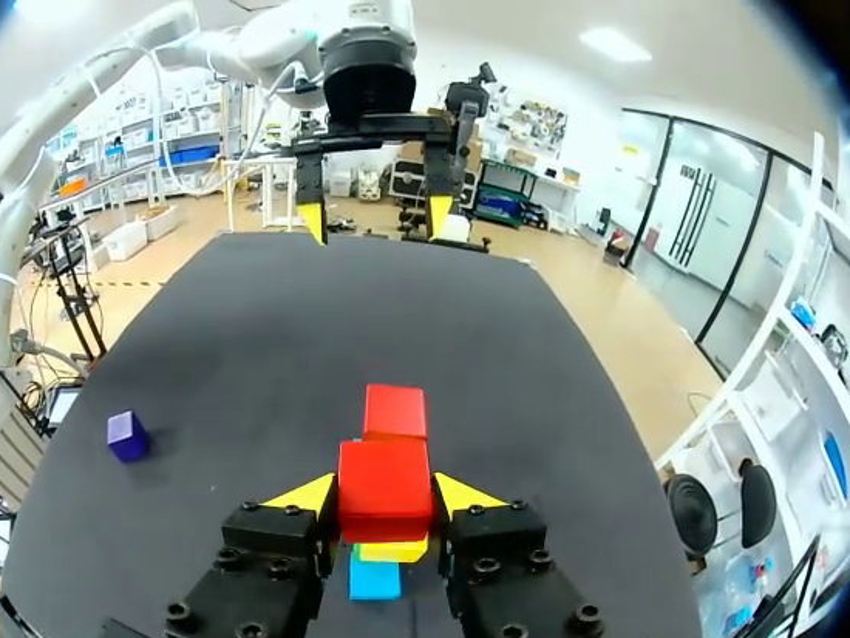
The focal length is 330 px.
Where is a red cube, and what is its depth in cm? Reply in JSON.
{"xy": [384, 475], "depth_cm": 9.9}
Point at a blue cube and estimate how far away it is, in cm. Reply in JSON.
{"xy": [374, 580], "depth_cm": 16.5}
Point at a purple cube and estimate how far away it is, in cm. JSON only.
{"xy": [127, 436], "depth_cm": 19.8}
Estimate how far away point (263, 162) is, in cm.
159.3
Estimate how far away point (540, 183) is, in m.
3.691
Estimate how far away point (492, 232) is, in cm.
325.0
